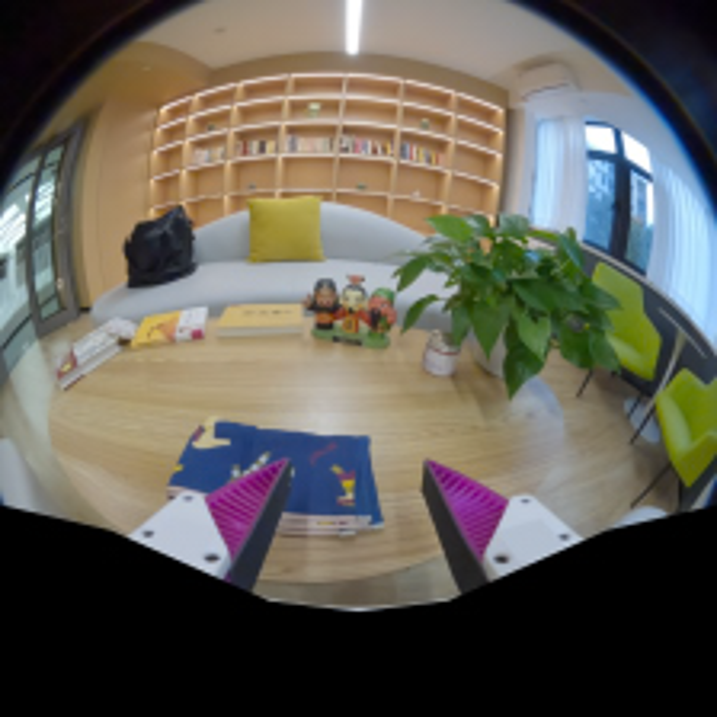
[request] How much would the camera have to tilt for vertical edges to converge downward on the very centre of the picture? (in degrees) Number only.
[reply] 57
